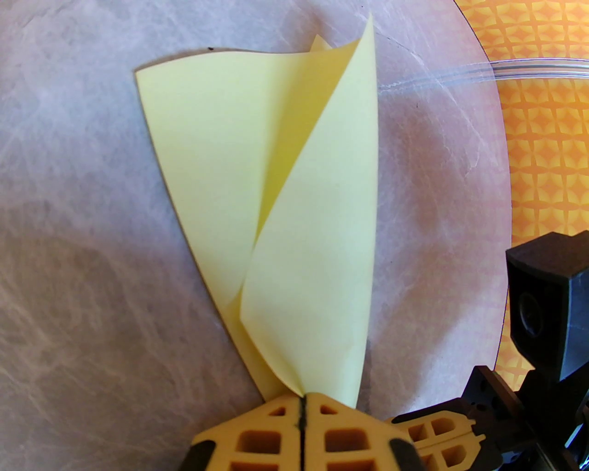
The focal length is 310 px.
**Question:** Less than 0.06 meters from the camera: is that where the folded paper at (313, 230) is?
**Answer:** Nope

**Question:** I need the actual distance from the spot at pixel (439, 420) to the folded paper at (313, 230), not the on-screen one. Tell me briefly.
**Answer:** About 0.10 meters.

**Question:** Am I right that the spot at pixel (499, 71) is closer to the camera than the spot at pixel (309, 42), or not?
**Answer:** Nope

**Question:** What's the depth to the spot at pixel (439, 420)? Tell me briefly.
**Answer:** Maybe 0.11 meters.

